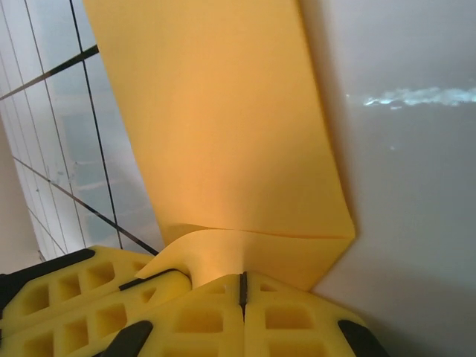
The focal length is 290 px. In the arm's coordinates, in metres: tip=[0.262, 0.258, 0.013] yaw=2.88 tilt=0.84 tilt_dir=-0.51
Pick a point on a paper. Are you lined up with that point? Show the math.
Paper: pixel (224, 126)
Spot straight below the gripper: (252, 285)
Gap right in the image: about -0.008 m
Gap up in the image: about 0.051 m
Image right, in the arm's axes = (cos(yaw), sin(yaw)) = (cos(2.88), sin(2.88)) = (-0.966, 0.259)
Image up, in the arm's axes = (-sin(yaw), cos(yaw)) = (-0.259, -0.966)
Move = gap right * image right + gap up * image up = -0.008 * (-0.966, 0.259) + 0.051 * (-0.259, -0.966) = (-0.005, -0.051) m
Goal = tip + move = (0.262, 0.258) + (-0.005, -0.051) = (0.257, 0.207) m
Length of the move = sqrt((-0.005)^2 + (-0.051)^2) = 0.051 m
Lined up (within 0.02 m)? 0.051 >= 0.02, so no
